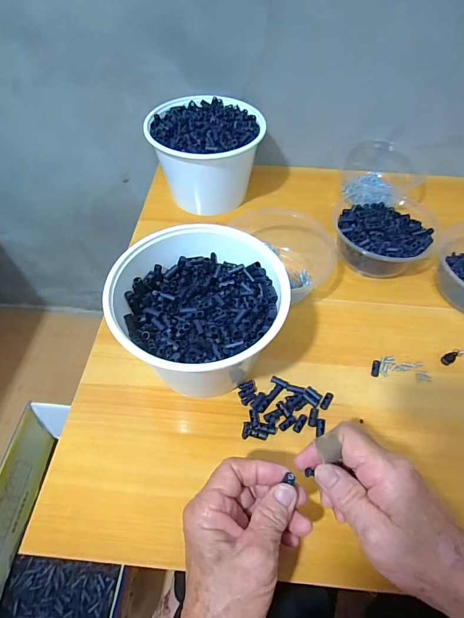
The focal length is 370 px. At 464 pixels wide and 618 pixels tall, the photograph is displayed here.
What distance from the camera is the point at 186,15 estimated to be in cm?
49.4

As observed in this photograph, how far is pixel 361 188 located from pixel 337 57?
0.188 meters

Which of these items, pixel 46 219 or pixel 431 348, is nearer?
pixel 431 348

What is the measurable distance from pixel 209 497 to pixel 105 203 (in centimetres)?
66.8

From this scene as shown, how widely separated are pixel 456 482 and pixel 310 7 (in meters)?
0.588

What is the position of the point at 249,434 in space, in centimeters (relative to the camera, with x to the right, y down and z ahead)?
(1.7, 12.6, 37.1)

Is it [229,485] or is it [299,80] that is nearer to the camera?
[229,485]

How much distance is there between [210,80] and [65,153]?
31.2 cm

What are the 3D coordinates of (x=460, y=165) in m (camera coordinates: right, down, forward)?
(0.391, -0.245, 0.632)

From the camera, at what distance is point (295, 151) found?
2.096 ft

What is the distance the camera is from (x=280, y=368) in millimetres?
422

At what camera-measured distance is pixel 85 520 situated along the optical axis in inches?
12.85

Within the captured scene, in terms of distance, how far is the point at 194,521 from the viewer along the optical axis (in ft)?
0.866

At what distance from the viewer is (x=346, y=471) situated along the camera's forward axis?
282mm

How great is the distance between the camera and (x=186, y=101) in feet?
1.839

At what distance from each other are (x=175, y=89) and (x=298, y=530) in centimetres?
59.8

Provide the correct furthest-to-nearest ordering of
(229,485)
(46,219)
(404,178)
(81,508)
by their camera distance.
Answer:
(46,219)
(404,178)
(81,508)
(229,485)

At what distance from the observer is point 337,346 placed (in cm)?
43.9

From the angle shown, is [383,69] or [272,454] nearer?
[272,454]

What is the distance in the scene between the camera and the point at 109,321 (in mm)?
317

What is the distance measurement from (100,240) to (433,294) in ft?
2.232

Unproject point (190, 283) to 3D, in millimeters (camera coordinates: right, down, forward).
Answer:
(-46, -28, 409)

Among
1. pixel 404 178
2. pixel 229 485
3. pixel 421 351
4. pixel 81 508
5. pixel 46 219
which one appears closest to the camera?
pixel 229 485
